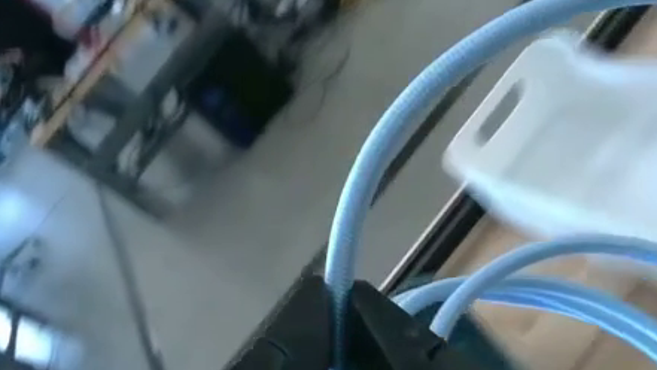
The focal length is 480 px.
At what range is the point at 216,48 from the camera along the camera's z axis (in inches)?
104.14

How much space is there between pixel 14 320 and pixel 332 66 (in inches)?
100.65

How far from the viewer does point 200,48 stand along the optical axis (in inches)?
106.07

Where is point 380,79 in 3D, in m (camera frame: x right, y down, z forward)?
(0.255, -0.523, 2.487)

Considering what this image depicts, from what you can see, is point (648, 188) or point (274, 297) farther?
point (274, 297)

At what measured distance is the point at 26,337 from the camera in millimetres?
2847

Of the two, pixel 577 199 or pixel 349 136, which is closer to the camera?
pixel 577 199

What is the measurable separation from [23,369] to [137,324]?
2.980ft

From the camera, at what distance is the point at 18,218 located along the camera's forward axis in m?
3.541

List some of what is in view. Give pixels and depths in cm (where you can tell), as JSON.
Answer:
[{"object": "white bin", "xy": [619, 138], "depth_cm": 42.1}, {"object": "pale blue cable", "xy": [405, 108]}]

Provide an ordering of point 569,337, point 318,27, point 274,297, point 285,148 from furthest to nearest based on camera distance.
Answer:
point 318,27, point 285,148, point 274,297, point 569,337

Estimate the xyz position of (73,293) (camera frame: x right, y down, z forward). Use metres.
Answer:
(-1.689, 0.713, 3.029)

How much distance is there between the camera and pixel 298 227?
214.5 centimetres

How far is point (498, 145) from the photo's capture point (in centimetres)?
48.7

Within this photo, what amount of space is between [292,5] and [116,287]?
2162 mm

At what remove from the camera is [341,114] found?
2506mm

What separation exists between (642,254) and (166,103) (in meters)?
2.935

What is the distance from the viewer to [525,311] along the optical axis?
1.221ft
